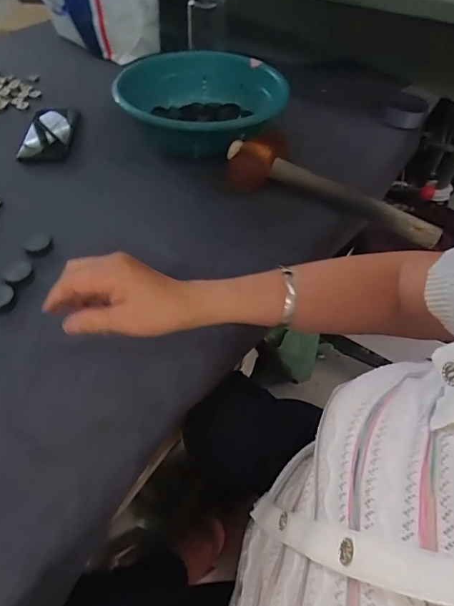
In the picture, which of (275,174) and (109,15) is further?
(109,15)

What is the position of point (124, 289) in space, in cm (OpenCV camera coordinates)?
(-8.4, -1.1, 33.0)

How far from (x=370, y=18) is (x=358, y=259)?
1.657 feet

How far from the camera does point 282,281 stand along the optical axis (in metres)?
0.384

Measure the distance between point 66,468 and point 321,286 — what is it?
279 millimetres

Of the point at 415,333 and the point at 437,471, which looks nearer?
the point at 437,471

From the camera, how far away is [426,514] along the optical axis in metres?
0.190

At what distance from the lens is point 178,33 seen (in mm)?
1021

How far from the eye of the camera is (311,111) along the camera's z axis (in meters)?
0.733

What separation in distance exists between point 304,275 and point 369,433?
0.181 meters

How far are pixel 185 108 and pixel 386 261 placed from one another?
519 millimetres

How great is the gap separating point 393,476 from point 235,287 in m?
0.198

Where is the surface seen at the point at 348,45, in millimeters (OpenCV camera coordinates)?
(235, -501, 794)

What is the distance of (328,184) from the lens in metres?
0.563

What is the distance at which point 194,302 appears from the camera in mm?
350

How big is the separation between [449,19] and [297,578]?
2.442ft

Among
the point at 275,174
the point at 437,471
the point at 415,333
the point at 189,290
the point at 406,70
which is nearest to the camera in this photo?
the point at 437,471

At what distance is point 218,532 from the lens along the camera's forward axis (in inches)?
27.42

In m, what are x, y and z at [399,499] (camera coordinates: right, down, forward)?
(0.082, 0.094, 0.205)

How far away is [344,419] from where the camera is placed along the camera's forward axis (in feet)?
0.881

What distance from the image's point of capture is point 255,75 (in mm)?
701

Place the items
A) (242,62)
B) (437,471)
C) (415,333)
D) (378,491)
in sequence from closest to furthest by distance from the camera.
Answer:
1. (437,471)
2. (378,491)
3. (415,333)
4. (242,62)
